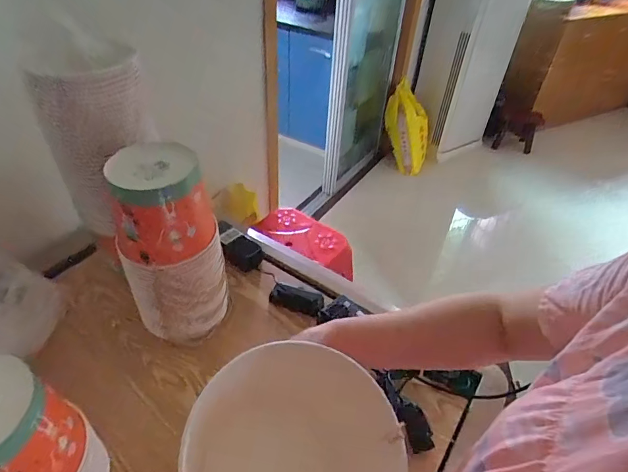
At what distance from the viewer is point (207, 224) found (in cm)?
65.3

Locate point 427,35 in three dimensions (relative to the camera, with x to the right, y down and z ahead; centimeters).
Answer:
(58.0, -102.4, 210.8)

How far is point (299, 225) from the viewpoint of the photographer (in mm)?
1297

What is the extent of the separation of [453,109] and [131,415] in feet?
8.414

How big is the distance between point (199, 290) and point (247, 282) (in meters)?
0.193

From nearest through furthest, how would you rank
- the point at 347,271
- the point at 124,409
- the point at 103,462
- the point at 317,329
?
1. the point at 317,329
2. the point at 103,462
3. the point at 124,409
4. the point at 347,271

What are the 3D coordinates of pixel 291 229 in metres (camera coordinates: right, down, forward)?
(-0.071, -0.022, 1.294)

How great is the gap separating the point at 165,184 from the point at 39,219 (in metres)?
0.356

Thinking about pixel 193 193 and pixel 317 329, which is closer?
pixel 317 329

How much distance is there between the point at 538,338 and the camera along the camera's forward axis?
420 mm

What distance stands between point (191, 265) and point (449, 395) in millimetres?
483

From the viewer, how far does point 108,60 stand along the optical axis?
65.4 cm

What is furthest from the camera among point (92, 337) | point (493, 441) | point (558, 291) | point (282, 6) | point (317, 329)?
point (282, 6)

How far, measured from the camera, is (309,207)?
2.424m

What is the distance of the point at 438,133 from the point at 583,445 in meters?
2.647

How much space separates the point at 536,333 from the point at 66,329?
2.529 feet

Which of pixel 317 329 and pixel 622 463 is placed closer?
pixel 622 463

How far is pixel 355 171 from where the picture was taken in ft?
8.640

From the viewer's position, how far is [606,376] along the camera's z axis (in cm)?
28.6

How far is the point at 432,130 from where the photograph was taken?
2.699 meters

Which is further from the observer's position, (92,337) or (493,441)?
(92,337)

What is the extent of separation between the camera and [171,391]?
697 mm

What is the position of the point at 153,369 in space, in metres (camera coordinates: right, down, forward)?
(-0.280, 0.232, 0.717)
